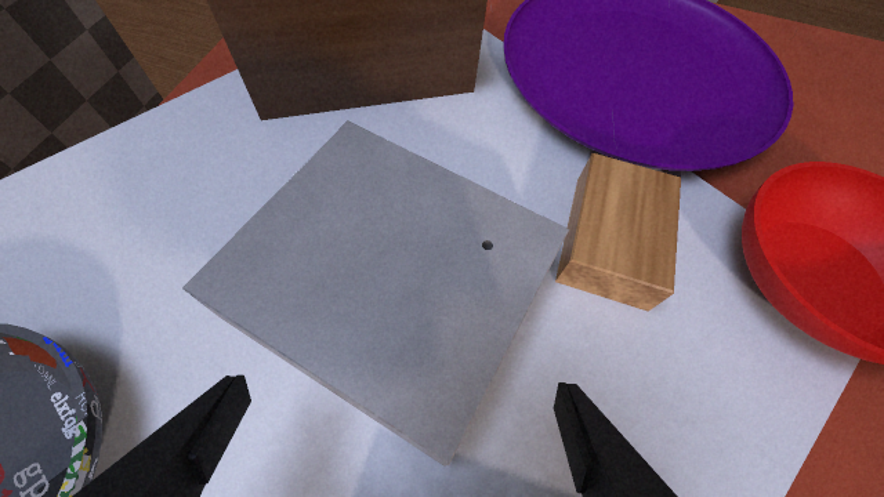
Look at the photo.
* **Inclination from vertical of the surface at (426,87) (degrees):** 0°
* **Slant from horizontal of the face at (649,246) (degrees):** 0°
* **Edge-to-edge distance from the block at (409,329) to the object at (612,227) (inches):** 0.2 inches
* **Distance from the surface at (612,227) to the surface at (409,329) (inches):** 3.7 inches
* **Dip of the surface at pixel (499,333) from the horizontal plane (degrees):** 0°
